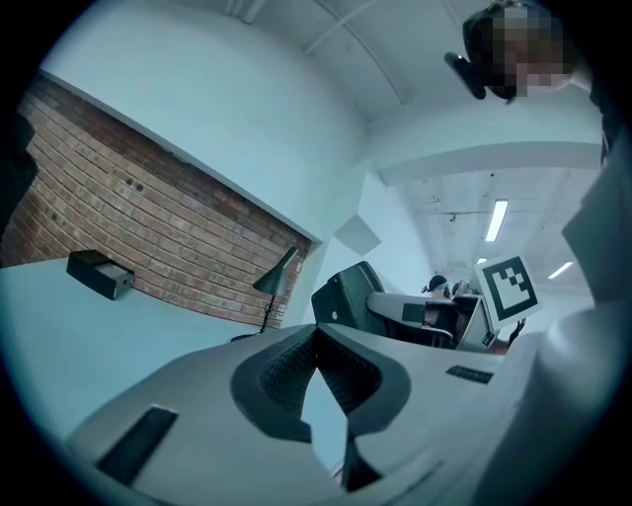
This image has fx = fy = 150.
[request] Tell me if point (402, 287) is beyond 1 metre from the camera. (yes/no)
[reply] yes
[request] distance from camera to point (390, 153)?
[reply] Looks like 102.7 centimetres.
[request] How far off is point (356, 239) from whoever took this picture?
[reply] Point (356, 239) sits about 103.9 centimetres away.
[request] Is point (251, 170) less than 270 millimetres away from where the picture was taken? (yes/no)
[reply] no
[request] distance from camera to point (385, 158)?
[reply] Around 104.6 centimetres.
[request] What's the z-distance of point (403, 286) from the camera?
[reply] 203.5 centimetres from the camera.
